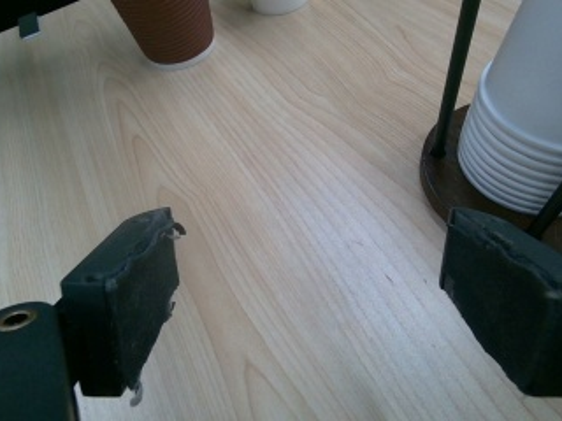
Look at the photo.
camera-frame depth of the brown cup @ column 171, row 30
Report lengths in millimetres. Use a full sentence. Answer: The depth of the brown cup @ column 171, row 30 is 293 mm.
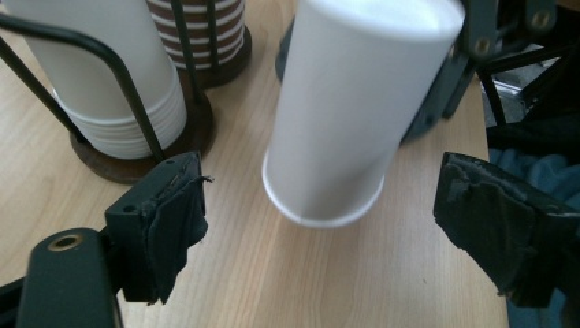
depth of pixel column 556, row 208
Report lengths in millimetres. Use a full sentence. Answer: The depth of pixel column 556, row 208 is 64 mm.
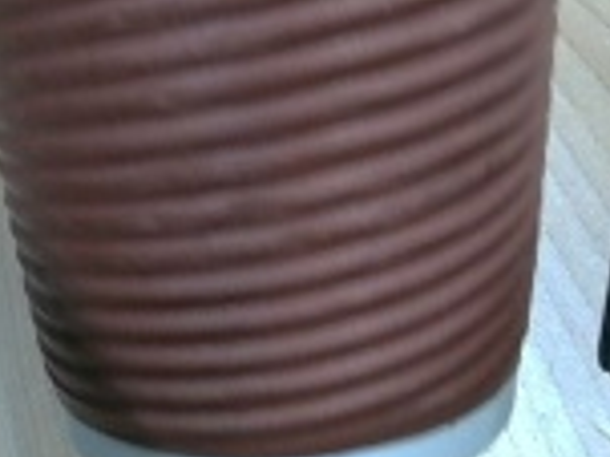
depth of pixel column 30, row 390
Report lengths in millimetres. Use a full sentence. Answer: The depth of pixel column 30, row 390 is 170 mm.
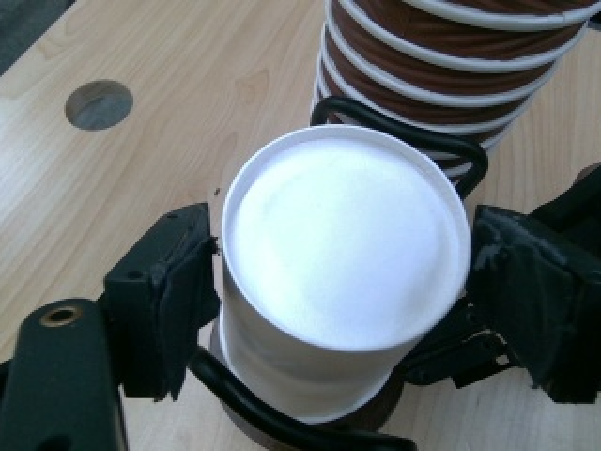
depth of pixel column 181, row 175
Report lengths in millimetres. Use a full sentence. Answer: The depth of pixel column 181, row 175 is 280 mm.
